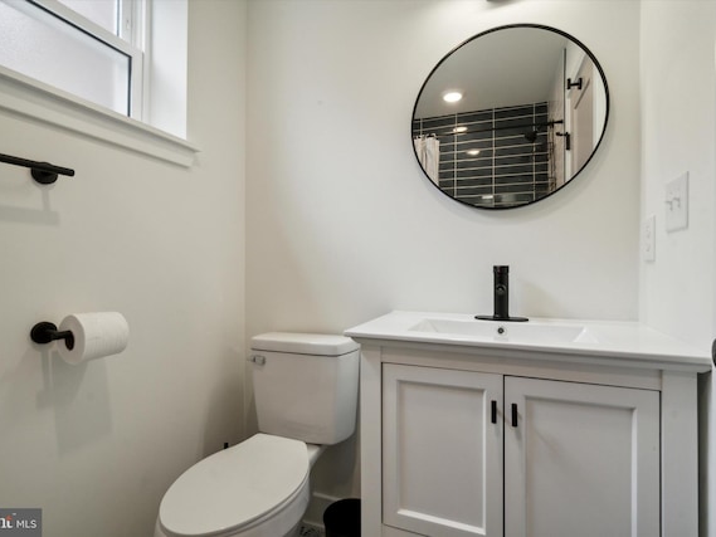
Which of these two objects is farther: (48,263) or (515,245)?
(515,245)

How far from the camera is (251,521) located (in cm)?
93

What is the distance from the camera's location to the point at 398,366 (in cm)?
106

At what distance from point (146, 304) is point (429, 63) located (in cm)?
140

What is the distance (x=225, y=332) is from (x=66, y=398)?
68cm

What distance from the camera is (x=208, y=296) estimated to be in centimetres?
157

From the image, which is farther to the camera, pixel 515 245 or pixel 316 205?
pixel 316 205

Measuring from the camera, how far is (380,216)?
1.55 metres

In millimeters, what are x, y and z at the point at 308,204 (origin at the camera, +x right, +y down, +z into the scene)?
(-220, -288, 1670)

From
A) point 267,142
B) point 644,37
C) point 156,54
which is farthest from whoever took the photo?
point 267,142

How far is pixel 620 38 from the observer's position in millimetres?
1246

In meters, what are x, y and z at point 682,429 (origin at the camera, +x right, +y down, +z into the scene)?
(0.70, 0.35, 0.80)

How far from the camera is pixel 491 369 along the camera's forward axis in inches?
38.1

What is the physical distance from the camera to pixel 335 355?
1385mm

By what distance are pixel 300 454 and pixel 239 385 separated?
62cm

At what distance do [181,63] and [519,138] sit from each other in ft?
4.34

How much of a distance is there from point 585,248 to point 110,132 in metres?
1.59

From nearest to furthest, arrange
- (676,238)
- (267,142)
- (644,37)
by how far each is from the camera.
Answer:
(676,238) < (644,37) < (267,142)

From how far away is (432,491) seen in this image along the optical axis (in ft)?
3.40

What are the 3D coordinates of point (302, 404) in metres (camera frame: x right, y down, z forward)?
(-0.21, 0.52, 1.41)

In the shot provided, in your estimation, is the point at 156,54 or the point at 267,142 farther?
the point at 267,142

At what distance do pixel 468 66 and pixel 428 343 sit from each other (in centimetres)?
109

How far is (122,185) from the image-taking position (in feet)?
3.91
